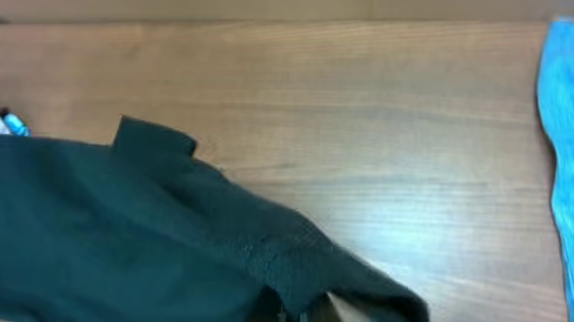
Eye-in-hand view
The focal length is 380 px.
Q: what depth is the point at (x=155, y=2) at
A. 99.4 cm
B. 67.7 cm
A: B. 67.7 cm
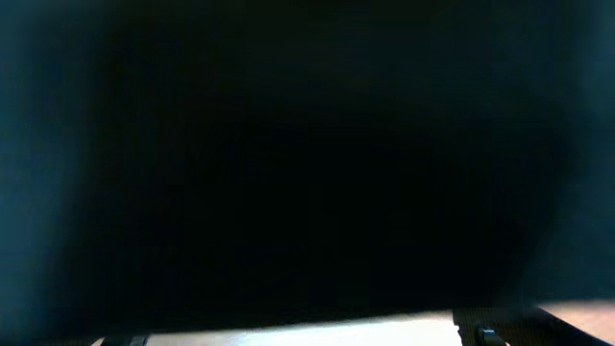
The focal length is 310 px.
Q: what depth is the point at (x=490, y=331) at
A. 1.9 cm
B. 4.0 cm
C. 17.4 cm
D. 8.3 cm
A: D. 8.3 cm
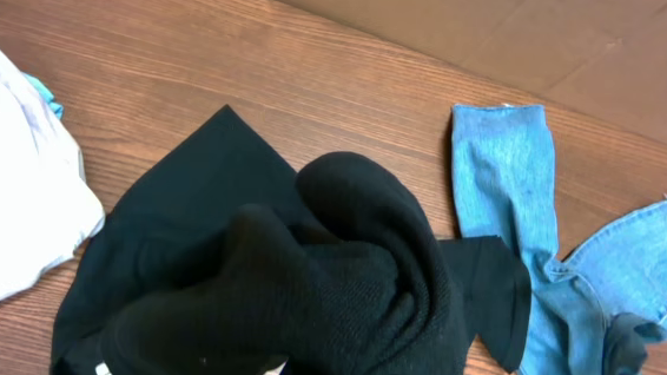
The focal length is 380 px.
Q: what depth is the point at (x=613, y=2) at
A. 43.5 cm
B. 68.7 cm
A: A. 43.5 cm
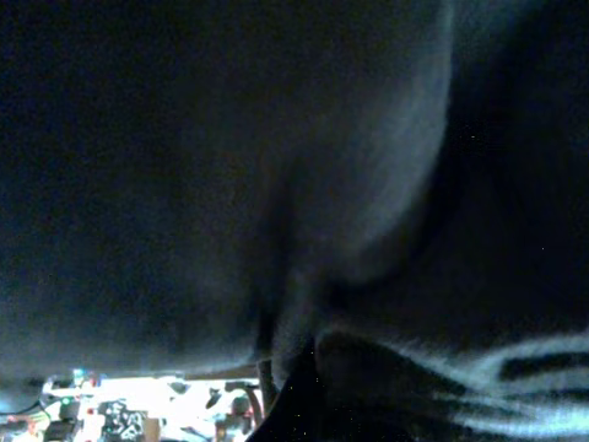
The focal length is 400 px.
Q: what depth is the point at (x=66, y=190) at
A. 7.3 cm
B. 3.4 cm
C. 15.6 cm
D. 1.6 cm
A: A. 7.3 cm
